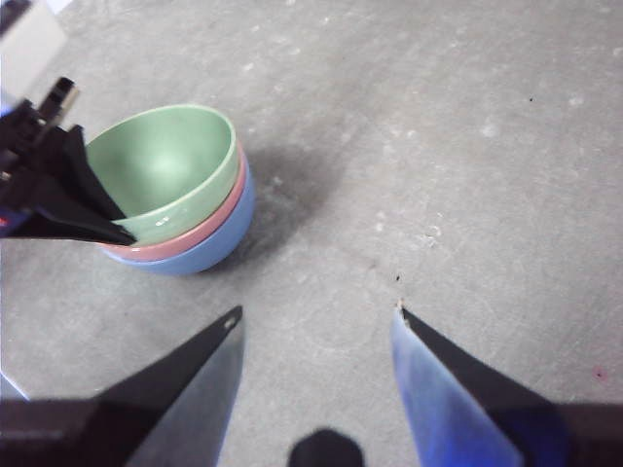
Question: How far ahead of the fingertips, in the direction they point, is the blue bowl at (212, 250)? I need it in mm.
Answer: 213 mm in the pointing direction.

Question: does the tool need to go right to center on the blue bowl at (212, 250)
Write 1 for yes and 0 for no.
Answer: 0

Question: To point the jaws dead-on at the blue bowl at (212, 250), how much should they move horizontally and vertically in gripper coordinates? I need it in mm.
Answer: Go 86 mm to the left and 71 mm down.

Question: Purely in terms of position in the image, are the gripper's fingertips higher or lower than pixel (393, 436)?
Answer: The gripper's fingertips are higher in the image.

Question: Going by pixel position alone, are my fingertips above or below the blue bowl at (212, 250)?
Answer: The fingertips appear below the blue bowl at (212, 250) in the picture.

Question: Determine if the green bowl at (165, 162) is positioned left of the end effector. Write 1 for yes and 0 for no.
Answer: 1

